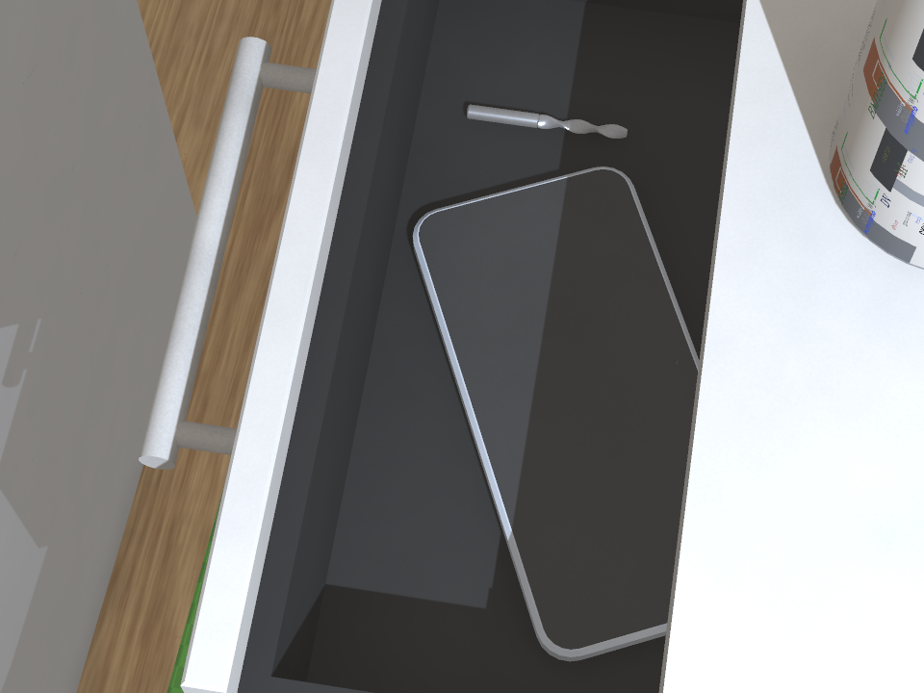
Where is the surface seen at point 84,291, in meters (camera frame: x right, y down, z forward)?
(-0.334, -0.049, 1.744)

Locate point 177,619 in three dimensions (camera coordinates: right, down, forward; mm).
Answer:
(-291, 279, 2018)

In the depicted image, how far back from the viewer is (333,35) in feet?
1.909

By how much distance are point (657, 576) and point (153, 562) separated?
1495 millimetres

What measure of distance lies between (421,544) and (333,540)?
0.090 feet

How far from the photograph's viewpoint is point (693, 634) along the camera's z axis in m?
0.488

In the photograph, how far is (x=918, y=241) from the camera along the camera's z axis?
51.1 cm

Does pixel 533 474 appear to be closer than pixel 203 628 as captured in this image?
No

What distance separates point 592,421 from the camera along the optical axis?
62.6cm

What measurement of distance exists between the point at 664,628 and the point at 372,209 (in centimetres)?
15.5

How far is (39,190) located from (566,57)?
95.4 centimetres

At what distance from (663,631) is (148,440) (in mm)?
166

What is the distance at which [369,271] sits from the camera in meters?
0.609

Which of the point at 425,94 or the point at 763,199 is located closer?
the point at 763,199

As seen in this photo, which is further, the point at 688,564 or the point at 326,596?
the point at 326,596

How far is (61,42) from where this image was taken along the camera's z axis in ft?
5.084

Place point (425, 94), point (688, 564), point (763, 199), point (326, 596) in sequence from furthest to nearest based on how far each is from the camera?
point (425, 94)
point (326, 596)
point (763, 199)
point (688, 564)

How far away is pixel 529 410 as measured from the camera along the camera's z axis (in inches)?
24.69

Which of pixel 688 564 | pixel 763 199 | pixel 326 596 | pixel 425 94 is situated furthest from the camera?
pixel 425 94

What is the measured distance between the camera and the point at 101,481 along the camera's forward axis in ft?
6.325

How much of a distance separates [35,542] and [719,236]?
1.306m

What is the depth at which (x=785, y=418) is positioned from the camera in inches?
20.11

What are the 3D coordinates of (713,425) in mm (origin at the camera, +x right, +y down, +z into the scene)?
(65, 21, 510)
